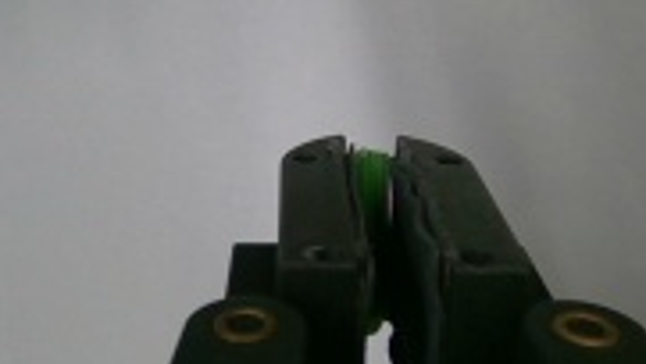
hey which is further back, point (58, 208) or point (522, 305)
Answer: point (58, 208)
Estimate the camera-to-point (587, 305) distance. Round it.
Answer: 8 cm
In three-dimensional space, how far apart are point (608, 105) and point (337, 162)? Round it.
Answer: 12 cm
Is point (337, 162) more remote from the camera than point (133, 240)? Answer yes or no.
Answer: no
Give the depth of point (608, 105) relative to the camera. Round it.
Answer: 20 cm
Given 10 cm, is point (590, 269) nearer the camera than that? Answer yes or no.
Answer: no
